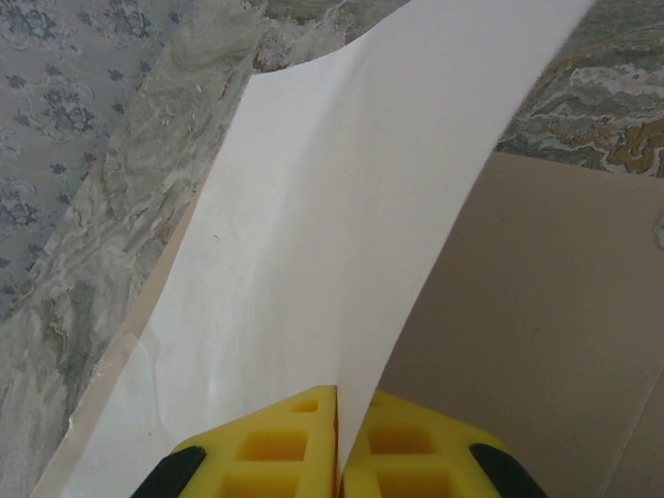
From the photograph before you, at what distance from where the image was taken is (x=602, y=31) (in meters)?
0.135

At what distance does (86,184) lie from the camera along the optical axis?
1.258 ft

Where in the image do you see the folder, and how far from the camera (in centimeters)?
(540, 291), 11.7 centimeters

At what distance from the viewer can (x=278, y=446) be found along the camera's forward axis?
0.237 ft

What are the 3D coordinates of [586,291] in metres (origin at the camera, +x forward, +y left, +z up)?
(0.110, -0.070, -0.011)

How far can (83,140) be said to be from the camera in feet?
1.403

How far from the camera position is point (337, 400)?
8.0cm

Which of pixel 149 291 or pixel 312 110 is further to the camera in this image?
pixel 149 291

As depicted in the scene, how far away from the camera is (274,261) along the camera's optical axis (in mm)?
178

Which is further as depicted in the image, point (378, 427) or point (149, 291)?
point (149, 291)

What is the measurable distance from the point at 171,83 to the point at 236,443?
0.356 metres

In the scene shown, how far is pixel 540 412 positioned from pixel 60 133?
0.481 m

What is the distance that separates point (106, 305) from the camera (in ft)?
0.900

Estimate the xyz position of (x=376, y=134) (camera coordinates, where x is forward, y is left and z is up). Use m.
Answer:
(0.141, -0.015, 0.040)

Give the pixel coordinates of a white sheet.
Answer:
(342, 208)

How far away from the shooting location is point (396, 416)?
0.073 meters

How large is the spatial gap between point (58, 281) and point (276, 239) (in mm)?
260

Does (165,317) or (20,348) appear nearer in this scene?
(165,317)

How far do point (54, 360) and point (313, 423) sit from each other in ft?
0.985
